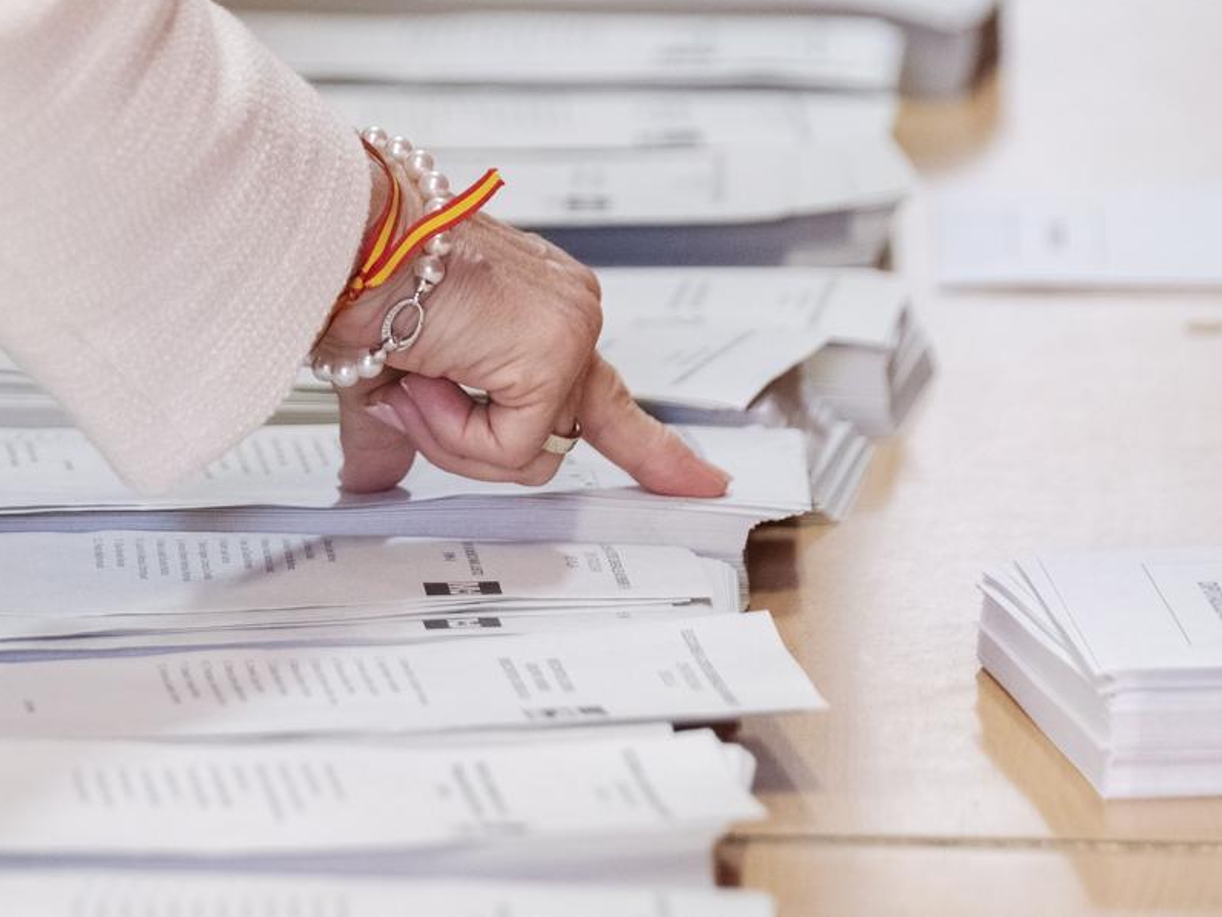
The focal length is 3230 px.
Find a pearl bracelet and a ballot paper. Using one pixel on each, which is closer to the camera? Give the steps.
Pearl bracelet: pixel (427, 264), depth ~ 83.8 cm
Ballot paper: pixel (143, 808), depth ~ 73.8 cm
Depths: 73.8 < 83.8
Answer: ballot paper
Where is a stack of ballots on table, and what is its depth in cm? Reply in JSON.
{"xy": [137, 680], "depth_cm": 80.0}
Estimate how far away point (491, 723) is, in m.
0.78
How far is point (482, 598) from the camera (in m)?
0.84
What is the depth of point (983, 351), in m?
1.08
